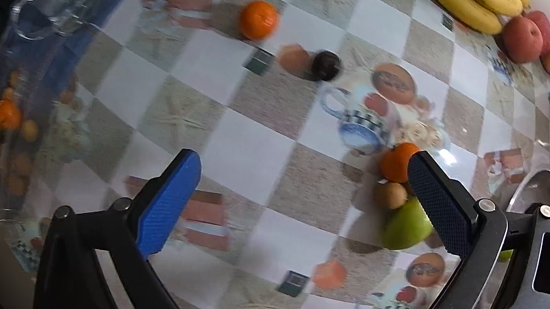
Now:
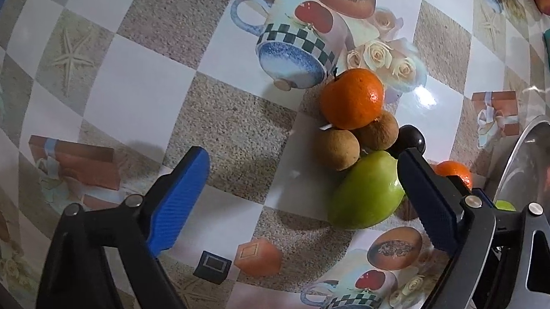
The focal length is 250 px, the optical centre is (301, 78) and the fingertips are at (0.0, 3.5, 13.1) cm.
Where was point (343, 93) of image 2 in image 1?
[395, 158]
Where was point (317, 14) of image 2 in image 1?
[377, 103]
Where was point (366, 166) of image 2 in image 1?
[409, 206]
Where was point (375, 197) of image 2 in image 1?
[413, 227]
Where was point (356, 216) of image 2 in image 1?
[399, 241]
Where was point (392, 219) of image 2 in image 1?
[423, 245]
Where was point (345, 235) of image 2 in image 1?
[391, 258]
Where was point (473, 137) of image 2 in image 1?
[485, 185]
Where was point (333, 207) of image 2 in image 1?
[385, 236]
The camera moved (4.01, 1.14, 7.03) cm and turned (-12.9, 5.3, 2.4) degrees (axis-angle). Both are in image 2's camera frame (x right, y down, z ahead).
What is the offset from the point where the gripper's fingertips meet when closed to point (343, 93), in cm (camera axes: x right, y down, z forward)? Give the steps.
Match in image 1: (395, 158)
Lens distortion: too large to triangulate
Depth by eye ≈ 12.5 cm
Right of the camera = (x - centre x) · depth / focal length = (343 - 301) · 12.5 / 250 = 2.1 cm
Down from the camera = (y - centre y) · depth / focal length = (93 - 78) · 12.5 / 250 = 0.8 cm
Offset = (right, down, depth) - fingertips = (2.1, 0.8, 12.5) - (0.0, 3.5, 13.1) = (2.1, -2.7, -0.6) cm
Between the fingers? no
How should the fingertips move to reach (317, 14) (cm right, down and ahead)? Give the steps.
Match in image 1: (377, 103)
Lens distortion: too large to triangulate
Depth by eye ≈ 16.1 cm
Right of the camera = (x - centre x) · depth / focal length = (317 - 301) · 16.1 / 250 = 1.0 cm
Down from the camera = (y - centre y) · depth / focal length = (14 - 78) · 16.1 / 250 = -4.1 cm
Offset = (right, down, depth) - fingertips = (1.0, -4.1, 16.1) - (0.0, 3.5, 13.1) = (1.0, -7.6, 3.0) cm
Between the fingers? no
